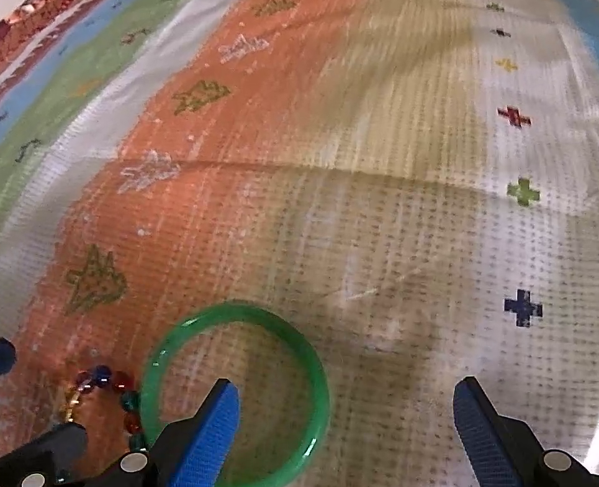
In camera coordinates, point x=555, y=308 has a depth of 12.3 cm.
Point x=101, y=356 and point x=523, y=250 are 18.5 cm apart.
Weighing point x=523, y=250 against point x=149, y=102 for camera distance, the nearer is point x=523, y=250.
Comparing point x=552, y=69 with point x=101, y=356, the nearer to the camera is point x=101, y=356.
